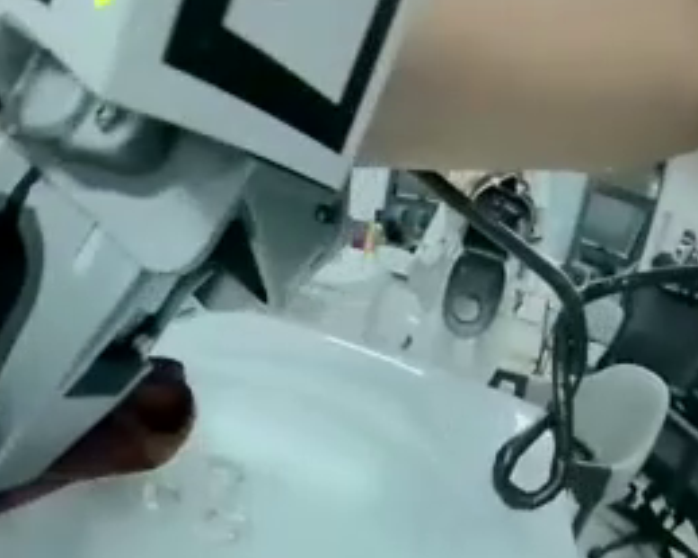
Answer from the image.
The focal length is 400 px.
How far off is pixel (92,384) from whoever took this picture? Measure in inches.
3.8 inches.

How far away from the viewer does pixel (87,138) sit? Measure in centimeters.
9.0 centimeters.

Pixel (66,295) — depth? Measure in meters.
0.094 meters.

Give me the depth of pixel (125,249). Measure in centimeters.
9.5 centimeters.

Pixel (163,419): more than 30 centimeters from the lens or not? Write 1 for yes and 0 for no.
0

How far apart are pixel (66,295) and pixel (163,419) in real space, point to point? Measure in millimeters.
63 millimeters.

